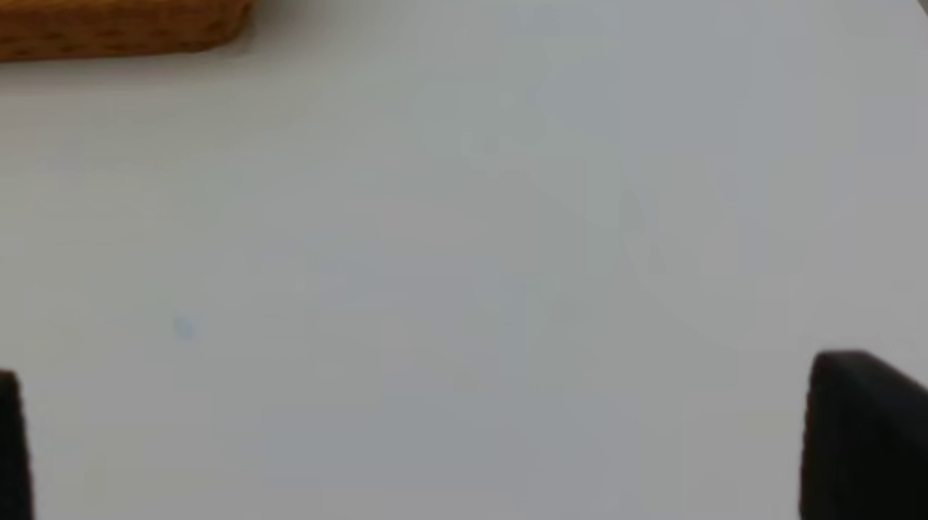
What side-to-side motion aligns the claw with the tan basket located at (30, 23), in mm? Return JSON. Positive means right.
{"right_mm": -162}
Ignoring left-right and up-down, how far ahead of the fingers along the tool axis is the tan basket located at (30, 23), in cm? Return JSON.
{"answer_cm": 40}
